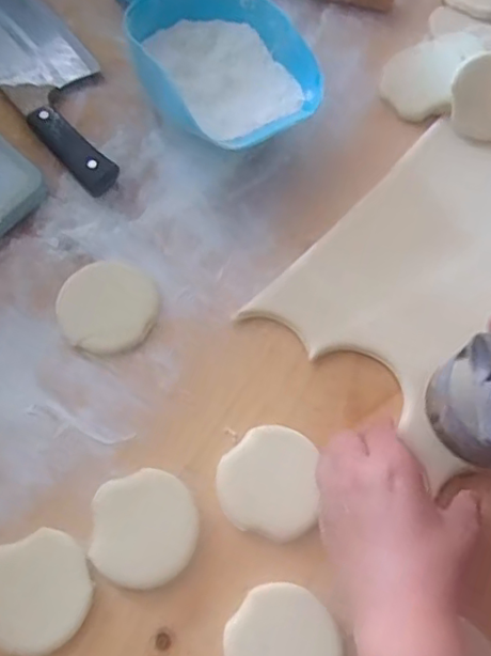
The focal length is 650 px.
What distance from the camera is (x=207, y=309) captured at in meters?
0.492

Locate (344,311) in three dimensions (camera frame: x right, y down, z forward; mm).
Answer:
(72, -12, 484)

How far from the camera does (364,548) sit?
36.4 cm

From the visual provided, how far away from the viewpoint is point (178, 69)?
1.847 feet

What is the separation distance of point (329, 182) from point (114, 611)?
1.188 ft

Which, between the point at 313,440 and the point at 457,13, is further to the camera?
the point at 457,13

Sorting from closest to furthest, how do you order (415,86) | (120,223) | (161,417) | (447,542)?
(447,542), (161,417), (120,223), (415,86)

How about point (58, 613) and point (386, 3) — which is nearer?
point (58, 613)

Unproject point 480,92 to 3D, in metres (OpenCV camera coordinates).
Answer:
(0.190, -0.191, 0.541)

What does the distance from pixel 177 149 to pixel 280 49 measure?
115 mm

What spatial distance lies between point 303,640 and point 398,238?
0.295m

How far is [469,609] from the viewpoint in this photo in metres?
0.413

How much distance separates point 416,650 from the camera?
0.325 m

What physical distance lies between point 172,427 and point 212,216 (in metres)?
0.178

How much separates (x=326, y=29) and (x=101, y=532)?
48.8 cm

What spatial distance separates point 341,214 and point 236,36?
0.185m

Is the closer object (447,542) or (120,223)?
(447,542)

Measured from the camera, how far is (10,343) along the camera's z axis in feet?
1.527

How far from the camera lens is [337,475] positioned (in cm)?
39.6

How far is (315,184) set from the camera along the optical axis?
1.777ft

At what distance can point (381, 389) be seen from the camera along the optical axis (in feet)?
1.561

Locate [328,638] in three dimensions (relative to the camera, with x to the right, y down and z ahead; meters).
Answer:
(0.050, 0.187, 0.399)

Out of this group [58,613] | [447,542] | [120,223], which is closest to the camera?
[447,542]
